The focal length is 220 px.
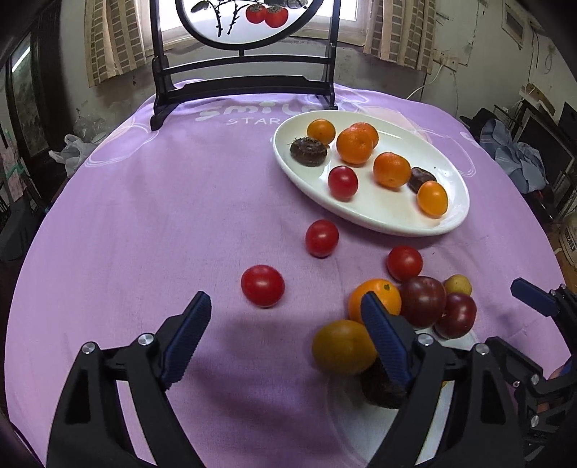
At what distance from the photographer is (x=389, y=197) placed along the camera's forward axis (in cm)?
22.5

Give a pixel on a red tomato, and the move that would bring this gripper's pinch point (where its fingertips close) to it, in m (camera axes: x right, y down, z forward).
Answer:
(343, 183), offset (0.054, -0.085, 0.068)

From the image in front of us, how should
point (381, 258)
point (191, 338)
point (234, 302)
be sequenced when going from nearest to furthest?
point (191, 338), point (234, 302), point (381, 258)

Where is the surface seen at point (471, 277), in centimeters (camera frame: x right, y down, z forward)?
(19.8, 4.3, 17.2)

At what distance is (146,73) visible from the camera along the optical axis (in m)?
0.710

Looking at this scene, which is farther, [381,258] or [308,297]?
[381,258]

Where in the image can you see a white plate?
(390, 220)

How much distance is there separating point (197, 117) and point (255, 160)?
19.8cm

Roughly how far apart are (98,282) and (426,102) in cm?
139.0

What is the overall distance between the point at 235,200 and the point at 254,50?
0.945m

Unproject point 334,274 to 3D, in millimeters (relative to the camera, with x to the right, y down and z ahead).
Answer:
(40, 30, 174)

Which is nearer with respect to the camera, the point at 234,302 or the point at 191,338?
the point at 191,338

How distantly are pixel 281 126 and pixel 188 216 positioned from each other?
0.519ft

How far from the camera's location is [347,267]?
0.587 ft

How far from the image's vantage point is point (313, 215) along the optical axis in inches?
8.32

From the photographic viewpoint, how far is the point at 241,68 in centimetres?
78.8

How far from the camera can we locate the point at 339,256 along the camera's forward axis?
0.184 meters

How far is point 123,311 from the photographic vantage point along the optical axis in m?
0.142

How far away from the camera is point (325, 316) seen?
154 mm
